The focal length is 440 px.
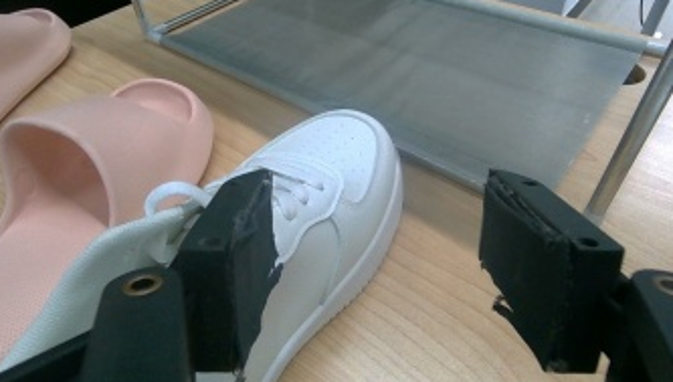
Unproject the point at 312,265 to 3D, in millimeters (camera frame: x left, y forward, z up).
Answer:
(11, 206, -35)

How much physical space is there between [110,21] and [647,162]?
0.588 metres

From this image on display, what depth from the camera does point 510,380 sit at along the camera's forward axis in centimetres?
21.6

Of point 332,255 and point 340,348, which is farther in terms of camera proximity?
point 340,348

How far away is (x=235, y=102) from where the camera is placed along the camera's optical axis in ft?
1.306

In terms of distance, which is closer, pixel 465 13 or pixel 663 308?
pixel 663 308

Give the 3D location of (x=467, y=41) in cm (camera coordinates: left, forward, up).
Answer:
(-13.3, 43.9, 15.2)

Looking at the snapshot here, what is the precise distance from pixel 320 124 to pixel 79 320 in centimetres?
16.6

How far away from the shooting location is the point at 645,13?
5.638ft

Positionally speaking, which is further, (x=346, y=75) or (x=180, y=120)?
(x=346, y=75)

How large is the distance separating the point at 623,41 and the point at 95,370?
1.645 feet

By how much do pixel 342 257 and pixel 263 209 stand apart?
0.426 feet

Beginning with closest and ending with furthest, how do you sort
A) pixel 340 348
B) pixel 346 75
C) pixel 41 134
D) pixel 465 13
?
pixel 340 348
pixel 41 134
pixel 346 75
pixel 465 13

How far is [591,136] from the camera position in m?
0.332

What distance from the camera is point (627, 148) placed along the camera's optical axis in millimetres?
216

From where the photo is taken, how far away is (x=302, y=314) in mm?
211

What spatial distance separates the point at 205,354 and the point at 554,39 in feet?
1.527

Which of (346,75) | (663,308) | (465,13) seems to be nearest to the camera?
(663,308)

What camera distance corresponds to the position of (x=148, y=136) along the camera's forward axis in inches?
11.22

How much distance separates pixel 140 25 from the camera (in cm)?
48.7

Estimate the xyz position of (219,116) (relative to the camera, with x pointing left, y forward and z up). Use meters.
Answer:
(0.103, 0.385, 0.066)

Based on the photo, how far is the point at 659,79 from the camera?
0.611ft

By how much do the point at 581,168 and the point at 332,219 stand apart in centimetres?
20.4
